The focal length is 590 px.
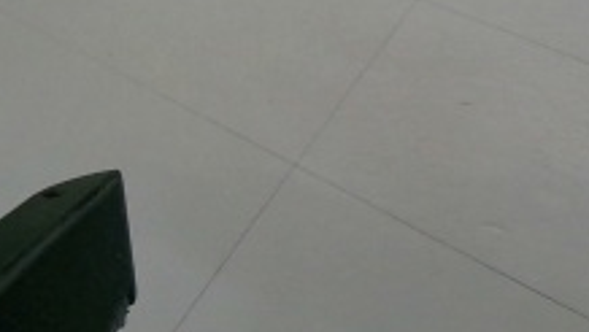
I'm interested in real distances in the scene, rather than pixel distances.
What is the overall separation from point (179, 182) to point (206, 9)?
0.08m

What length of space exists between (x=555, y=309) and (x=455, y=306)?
0.03 meters

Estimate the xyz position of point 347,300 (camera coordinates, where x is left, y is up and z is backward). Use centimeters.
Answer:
(-1.7, -4.3, -18.7)

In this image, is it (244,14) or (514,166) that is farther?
(244,14)

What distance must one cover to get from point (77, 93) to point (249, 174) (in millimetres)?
84

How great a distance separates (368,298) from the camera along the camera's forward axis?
186 millimetres

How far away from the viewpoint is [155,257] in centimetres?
20.6

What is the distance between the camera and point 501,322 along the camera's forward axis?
17.5 cm

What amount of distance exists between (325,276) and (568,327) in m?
0.08

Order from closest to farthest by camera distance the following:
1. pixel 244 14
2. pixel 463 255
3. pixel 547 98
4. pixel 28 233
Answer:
pixel 28 233
pixel 463 255
pixel 547 98
pixel 244 14

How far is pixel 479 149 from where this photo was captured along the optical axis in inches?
8.02

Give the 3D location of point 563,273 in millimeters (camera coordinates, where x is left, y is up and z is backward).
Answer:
(-86, -34, -179)

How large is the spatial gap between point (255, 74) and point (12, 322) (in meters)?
0.18

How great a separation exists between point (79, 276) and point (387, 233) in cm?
13.0

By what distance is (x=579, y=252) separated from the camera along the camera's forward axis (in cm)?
18.1

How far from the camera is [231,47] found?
24.5cm

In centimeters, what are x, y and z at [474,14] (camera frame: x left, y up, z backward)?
(-7.3, 6.2, -23.3)

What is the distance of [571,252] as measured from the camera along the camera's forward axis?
0.18m

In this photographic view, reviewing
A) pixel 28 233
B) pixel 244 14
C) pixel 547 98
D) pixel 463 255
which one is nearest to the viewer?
pixel 28 233

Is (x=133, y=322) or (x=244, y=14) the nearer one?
(x=133, y=322)

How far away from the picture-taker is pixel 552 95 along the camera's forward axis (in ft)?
0.69

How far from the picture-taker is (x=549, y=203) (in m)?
0.19

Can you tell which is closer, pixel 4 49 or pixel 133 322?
pixel 133 322
